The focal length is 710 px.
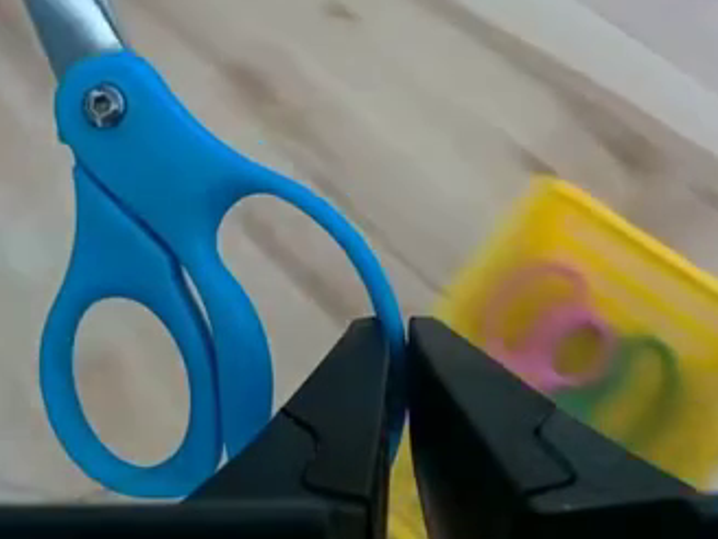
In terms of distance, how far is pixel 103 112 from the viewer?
0.353ft

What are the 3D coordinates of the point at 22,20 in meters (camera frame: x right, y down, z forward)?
(-0.209, -0.154, 0.430)

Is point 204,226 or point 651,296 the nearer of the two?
point 204,226

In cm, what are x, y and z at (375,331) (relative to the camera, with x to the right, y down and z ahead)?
(0.2, 0.9, 10.2)

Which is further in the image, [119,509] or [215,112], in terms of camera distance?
[215,112]

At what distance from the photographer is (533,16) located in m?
0.396

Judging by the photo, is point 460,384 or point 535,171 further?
point 535,171

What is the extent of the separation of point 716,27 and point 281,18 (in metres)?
0.242

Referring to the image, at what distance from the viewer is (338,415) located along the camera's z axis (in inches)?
2.98

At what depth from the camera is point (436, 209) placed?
36.8cm

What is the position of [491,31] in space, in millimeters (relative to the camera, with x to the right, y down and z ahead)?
(74, -133, 396)

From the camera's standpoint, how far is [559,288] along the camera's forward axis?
0.339 m

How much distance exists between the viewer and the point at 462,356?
0.310ft

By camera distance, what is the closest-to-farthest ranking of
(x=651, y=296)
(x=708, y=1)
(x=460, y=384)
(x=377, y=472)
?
(x=377, y=472) < (x=460, y=384) < (x=651, y=296) < (x=708, y=1)

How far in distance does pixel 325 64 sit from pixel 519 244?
151 millimetres

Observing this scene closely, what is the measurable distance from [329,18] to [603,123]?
16.4 cm

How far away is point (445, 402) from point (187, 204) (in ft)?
0.168

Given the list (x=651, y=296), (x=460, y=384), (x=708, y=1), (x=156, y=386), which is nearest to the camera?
(x=460, y=384)

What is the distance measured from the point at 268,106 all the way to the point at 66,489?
0.730 feet

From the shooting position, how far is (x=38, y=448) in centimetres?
35.0

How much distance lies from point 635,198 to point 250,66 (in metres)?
0.221

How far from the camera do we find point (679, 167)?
0.363m

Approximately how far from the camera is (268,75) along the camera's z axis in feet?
1.318
